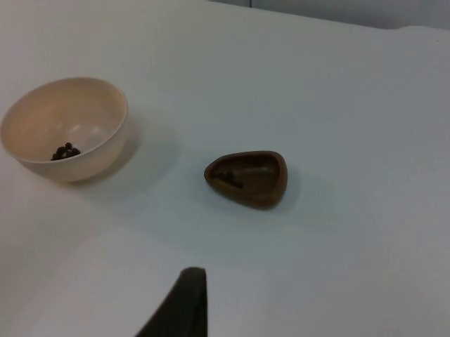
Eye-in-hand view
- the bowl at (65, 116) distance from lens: 56.0 cm
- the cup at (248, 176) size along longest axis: 9.2 cm
